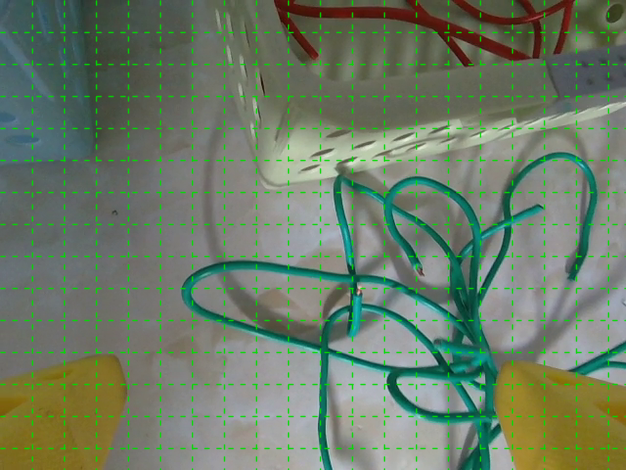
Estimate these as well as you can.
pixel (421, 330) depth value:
15.7 cm.
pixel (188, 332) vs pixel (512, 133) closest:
Pixel (188, 332).
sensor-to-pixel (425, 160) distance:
17.3 cm.
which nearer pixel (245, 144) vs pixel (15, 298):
Pixel (15, 298).
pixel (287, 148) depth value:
10.6 cm.
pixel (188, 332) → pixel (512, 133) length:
16.6 cm.
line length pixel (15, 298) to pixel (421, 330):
14.8 cm.
